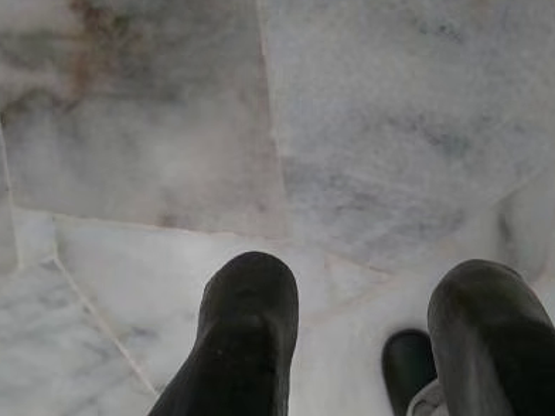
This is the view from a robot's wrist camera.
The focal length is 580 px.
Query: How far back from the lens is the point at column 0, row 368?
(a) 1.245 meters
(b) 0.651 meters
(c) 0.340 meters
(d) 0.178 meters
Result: (b)
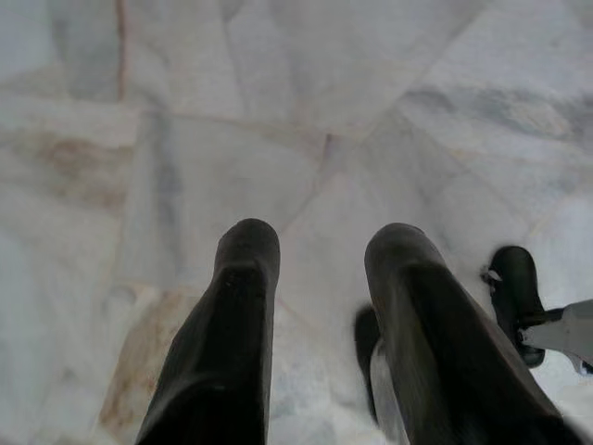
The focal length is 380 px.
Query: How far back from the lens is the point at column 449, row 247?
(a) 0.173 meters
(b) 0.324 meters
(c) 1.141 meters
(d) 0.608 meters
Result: (d)
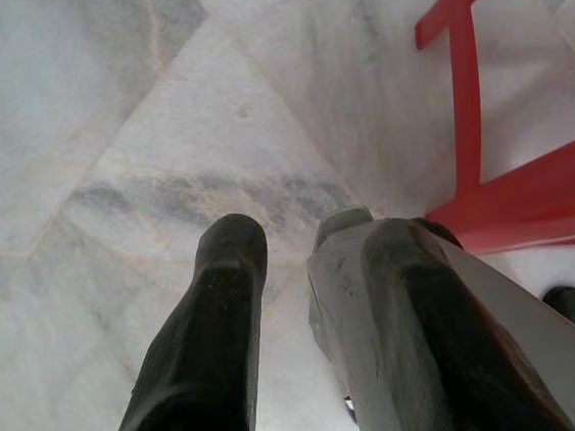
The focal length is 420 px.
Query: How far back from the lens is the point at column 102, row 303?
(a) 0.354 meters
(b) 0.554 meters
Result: (b)
